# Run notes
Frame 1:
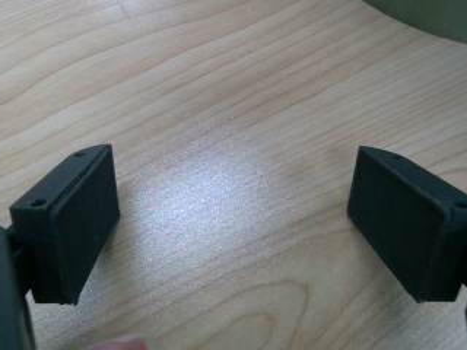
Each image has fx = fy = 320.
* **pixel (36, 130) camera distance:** 11.1 cm
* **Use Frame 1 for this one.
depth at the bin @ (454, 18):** 13.6 cm
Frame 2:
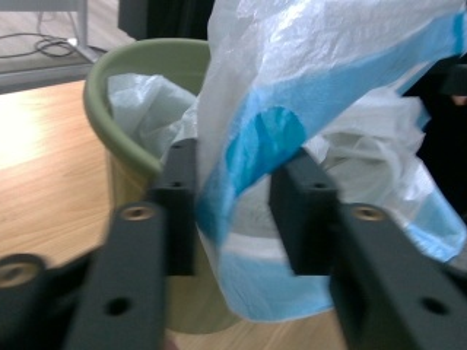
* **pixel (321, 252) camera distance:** 8.6 cm
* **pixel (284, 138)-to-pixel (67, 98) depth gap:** 41.4 cm
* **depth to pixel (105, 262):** 5.6 cm
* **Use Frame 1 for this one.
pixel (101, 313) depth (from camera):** 8.8 cm
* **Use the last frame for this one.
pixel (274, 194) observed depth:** 10.0 cm
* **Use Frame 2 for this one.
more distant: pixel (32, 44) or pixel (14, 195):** pixel (32, 44)
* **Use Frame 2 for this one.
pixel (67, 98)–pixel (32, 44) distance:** 179.0 cm
